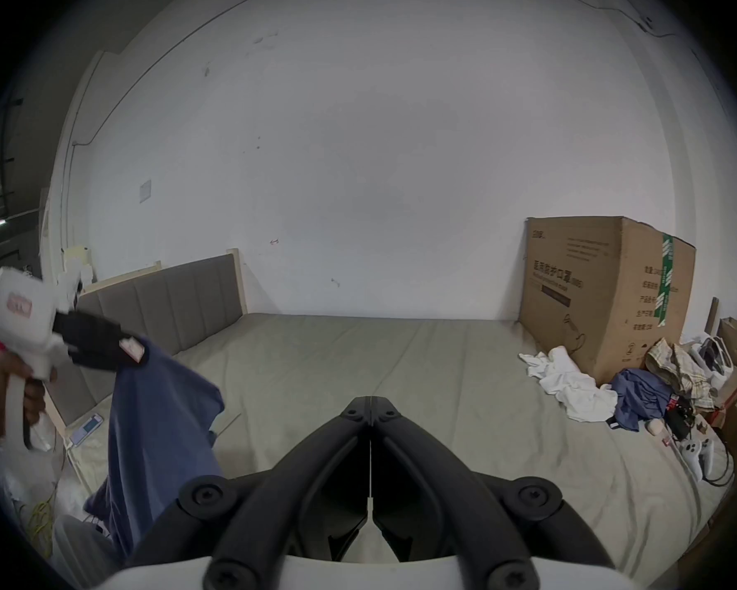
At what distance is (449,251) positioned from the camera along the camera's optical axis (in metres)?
1.03

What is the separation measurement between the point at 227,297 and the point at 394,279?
2.928 feet

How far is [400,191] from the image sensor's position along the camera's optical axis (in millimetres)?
1003

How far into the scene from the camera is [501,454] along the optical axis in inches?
13.69

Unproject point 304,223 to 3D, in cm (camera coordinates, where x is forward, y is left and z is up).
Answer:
(112.9, 32.3, 36.2)

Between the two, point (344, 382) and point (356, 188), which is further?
point (356, 188)

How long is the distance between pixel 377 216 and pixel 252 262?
75.0 cm

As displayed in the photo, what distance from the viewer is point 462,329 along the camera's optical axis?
0.96 metres

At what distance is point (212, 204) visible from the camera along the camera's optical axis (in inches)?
46.80

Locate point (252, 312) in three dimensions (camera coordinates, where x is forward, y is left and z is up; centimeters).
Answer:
(132.8, 70.5, -10.2)

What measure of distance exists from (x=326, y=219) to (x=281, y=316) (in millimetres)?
554

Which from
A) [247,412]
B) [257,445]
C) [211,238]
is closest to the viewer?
[257,445]

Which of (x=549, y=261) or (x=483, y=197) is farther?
(x=483, y=197)

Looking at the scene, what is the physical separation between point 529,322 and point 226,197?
1735mm

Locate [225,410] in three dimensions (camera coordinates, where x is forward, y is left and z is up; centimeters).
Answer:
(49.1, 37.2, -29.6)

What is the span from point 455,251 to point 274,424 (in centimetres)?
97.2

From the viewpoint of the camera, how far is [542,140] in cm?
77.5

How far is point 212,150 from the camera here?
1093mm

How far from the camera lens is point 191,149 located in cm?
110.7

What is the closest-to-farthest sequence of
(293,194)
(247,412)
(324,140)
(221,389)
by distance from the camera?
1. (247,412)
2. (221,389)
3. (324,140)
4. (293,194)

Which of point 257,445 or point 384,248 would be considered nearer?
point 257,445

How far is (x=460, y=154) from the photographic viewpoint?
900 mm

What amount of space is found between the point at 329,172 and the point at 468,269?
80.6 cm
